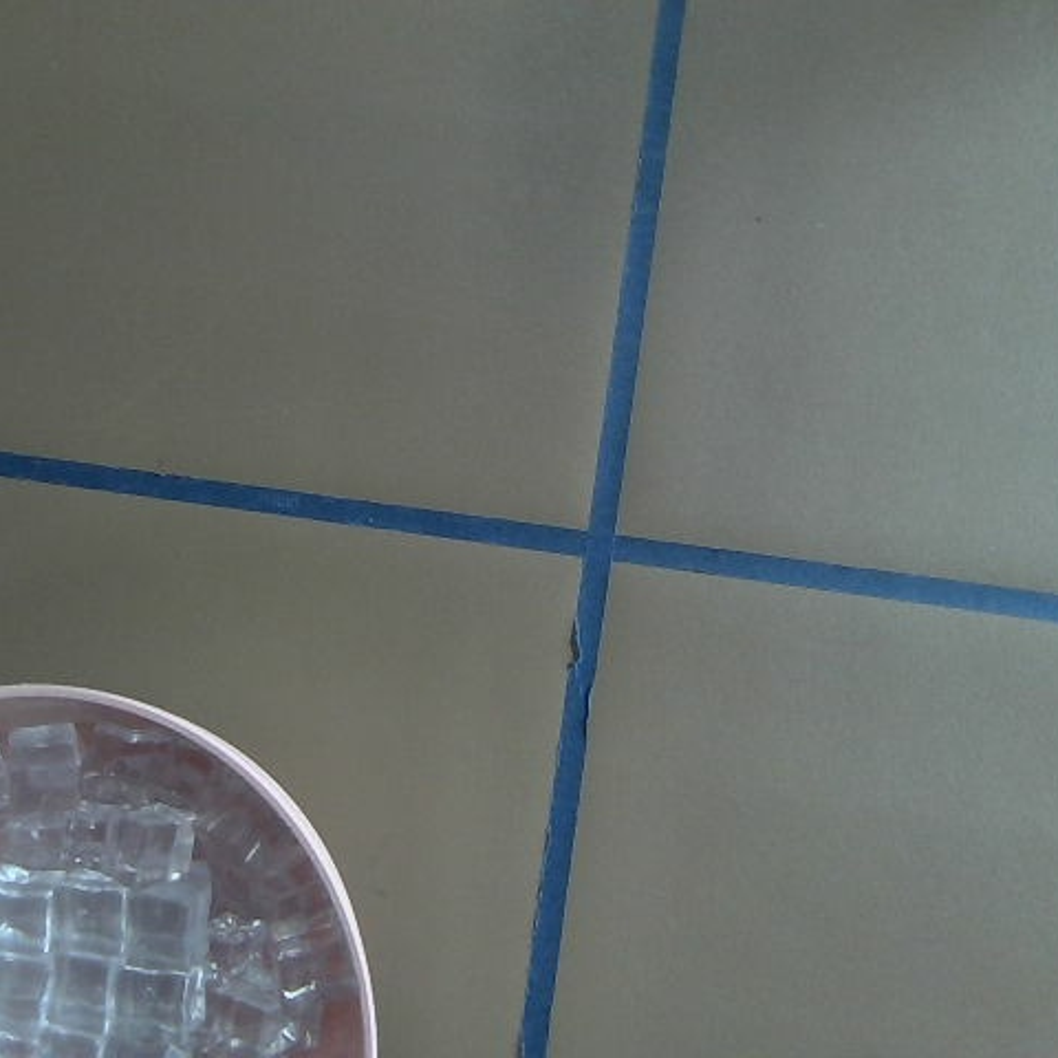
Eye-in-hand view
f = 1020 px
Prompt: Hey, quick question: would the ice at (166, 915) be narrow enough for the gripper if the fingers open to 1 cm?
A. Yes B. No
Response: B

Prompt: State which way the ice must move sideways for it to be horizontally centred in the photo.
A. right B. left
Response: A

